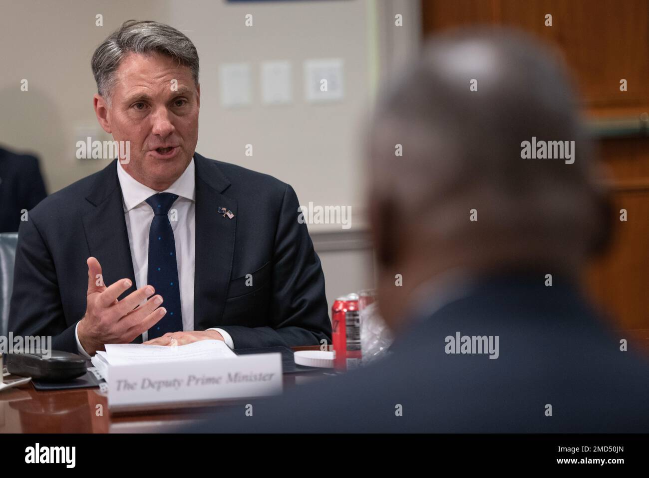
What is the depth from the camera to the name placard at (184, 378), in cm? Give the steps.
Opposite edges: (108, 390), (283, 377)
Real span across the line of sight ~ 24.6 cm
Span in pixels = sqrt((283 - 108)**2 + (390 - 377)**2) = 175 px
Focal length ~ 2850 px
Depth = focal length * real span / span in pixels = 2850 * 24.6 / 175 = 400.6 cm
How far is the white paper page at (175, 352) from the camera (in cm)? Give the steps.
Opposite edges: (101, 355), (231, 349)
Real span across the line of sight ~ 21.8 cm
Span in pixels = sqrt((231 - 101)**2 + (355 - 349)**2) = 130 px
Depth = focal length * real span / span in pixels = 2850 * 21.8 / 130 = 477.9 cm
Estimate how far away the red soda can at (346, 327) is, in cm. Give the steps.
Opposite edges: (343, 296), (346, 368)
Real span across the line of sight ~ 12.4 cm
Span in pixels = sqrt((346 - 343)**2 + (368 - 296)**2) = 72 px
Depth = focal length * real span / span in pixels = 2850 * 12.4 / 72 = 490.8 cm
